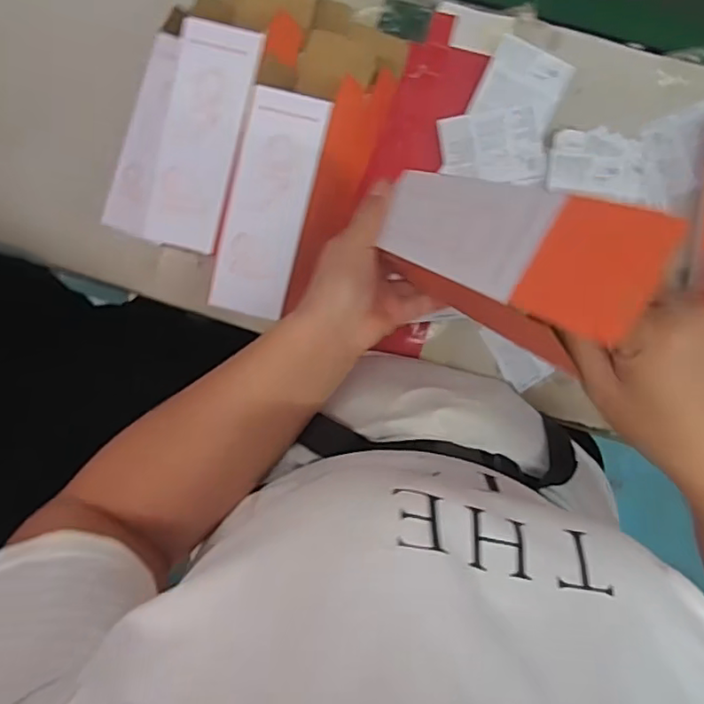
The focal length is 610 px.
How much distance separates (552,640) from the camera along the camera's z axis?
0.699ft

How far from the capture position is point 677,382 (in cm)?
26.1

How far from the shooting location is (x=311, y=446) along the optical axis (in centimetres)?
40.3

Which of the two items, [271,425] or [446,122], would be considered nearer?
[271,425]

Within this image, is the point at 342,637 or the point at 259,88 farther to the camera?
the point at 259,88

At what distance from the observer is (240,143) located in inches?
18.56

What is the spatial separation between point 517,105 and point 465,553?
0.436 m

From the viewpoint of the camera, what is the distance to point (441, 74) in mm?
546

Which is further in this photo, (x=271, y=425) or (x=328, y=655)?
(x=271, y=425)

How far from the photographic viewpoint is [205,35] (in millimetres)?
471

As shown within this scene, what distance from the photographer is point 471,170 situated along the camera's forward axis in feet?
1.792

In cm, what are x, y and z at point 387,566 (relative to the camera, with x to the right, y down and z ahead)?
(1.3, 7.7, 22.2)

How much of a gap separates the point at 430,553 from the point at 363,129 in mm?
396

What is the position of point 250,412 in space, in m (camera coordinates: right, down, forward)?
(-0.061, 0.036, 0.379)

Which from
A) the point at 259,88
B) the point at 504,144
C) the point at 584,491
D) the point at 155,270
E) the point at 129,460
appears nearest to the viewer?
the point at 129,460

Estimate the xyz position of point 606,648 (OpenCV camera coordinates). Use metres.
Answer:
(0.090, 0.104, 0.213)

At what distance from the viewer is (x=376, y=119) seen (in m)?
0.529

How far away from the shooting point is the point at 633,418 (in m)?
0.279

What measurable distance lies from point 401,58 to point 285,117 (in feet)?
0.515

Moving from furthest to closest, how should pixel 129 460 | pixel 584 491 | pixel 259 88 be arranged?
pixel 259 88 > pixel 584 491 > pixel 129 460

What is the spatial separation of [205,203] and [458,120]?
23.9 cm

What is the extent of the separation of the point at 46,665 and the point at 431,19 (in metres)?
0.549

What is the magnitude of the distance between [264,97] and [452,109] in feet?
0.597
